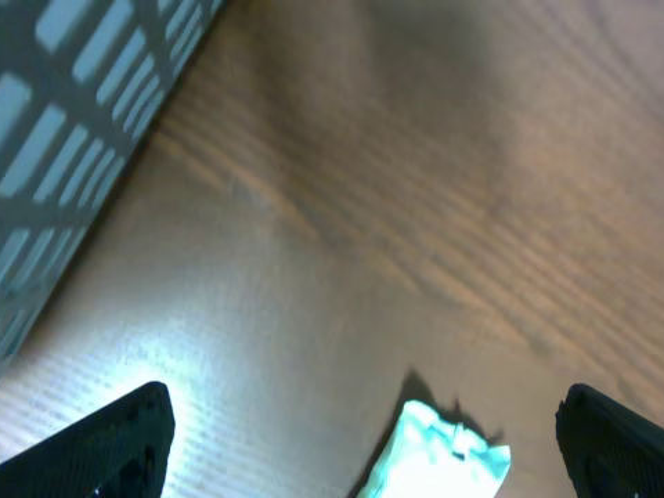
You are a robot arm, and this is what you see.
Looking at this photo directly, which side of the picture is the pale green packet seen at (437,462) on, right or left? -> Right
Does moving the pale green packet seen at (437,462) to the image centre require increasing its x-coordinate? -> No
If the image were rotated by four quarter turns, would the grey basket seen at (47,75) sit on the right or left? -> Left
